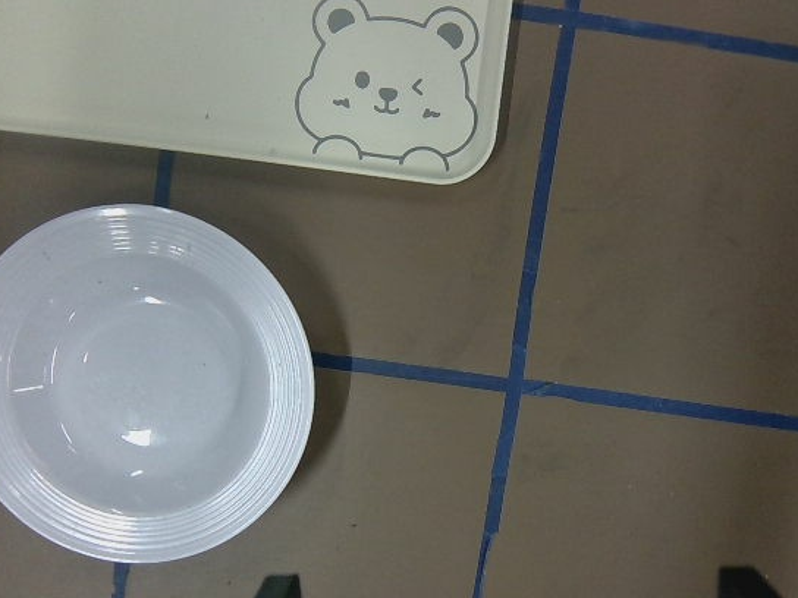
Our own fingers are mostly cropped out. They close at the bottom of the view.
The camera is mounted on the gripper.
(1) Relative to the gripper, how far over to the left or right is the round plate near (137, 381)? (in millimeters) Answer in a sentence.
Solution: The horizontal offset in the image from the tool tip to the round plate near (137, 381) is 221 mm to the left.
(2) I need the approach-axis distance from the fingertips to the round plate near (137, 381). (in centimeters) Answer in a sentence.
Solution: To be level with the round plate near (137, 381), the gripper must still advance 28.7 cm.
